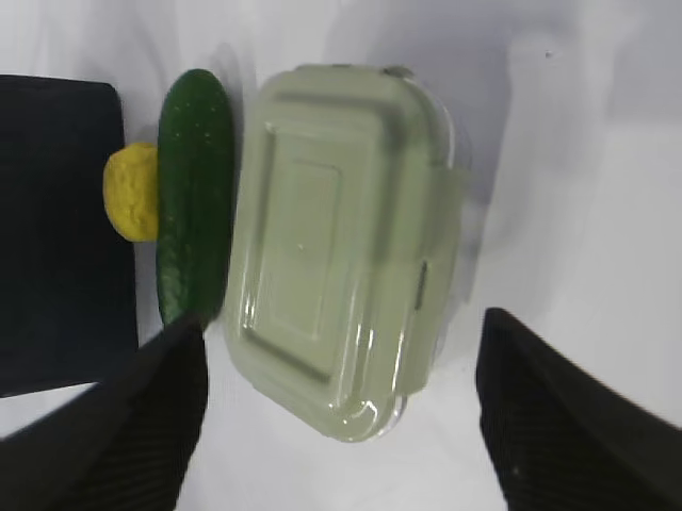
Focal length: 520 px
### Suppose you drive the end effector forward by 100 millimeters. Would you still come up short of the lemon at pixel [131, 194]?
yes

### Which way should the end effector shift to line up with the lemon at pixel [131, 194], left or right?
left

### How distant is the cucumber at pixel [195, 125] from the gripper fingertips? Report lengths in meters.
0.222 meters

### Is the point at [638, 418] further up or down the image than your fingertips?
down

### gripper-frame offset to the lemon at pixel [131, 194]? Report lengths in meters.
left 0.133 meters / down 0.046 meters / forward 0.233 meters

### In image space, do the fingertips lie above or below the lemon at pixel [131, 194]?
below

